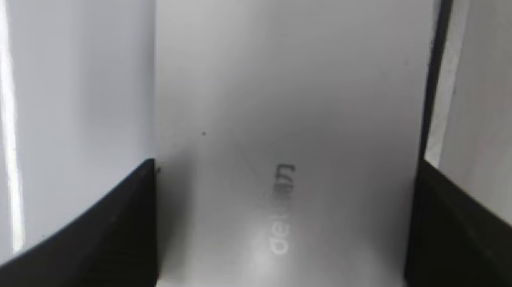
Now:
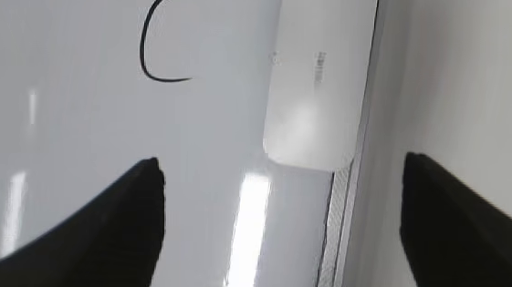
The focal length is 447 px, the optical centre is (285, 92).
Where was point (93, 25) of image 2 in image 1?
out of view
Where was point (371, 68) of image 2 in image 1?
out of view
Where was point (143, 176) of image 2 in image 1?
on the gripper
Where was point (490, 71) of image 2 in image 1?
out of view
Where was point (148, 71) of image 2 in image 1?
out of view
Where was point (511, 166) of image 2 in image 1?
out of view
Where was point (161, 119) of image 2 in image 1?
out of view
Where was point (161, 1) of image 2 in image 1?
out of view
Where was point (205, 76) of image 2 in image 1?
out of view
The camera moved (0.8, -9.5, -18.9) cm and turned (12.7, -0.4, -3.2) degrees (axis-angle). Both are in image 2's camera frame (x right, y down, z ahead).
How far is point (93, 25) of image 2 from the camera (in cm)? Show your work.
In image 1: out of view, so can't triangulate
Depth ≈ 33.2 cm
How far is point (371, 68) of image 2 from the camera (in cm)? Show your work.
In image 1: out of view, so can't triangulate
Depth ≈ 32.6 cm
